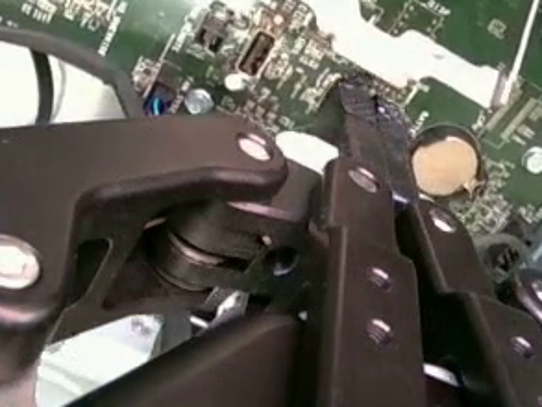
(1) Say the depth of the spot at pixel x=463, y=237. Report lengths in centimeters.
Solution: 12.7 centimeters
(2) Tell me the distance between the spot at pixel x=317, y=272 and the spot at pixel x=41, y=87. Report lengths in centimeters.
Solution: 15.0 centimeters
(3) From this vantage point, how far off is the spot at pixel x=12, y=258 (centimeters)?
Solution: 7.2 centimeters
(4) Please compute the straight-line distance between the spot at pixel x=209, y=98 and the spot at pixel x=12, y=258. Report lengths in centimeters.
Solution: 14.5 centimeters
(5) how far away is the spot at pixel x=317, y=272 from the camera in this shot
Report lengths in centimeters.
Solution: 9.5 centimeters
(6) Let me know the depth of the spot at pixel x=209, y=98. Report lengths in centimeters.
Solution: 21.3 centimeters
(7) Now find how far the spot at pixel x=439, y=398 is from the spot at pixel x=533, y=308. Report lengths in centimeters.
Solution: 3.4 centimeters
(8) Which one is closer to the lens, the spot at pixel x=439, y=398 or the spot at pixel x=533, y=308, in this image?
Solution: the spot at pixel x=439, y=398
